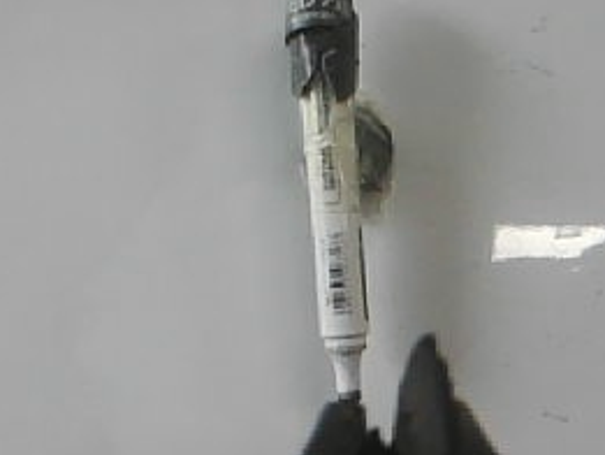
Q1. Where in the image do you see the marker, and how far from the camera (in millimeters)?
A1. (330, 217), 300 mm

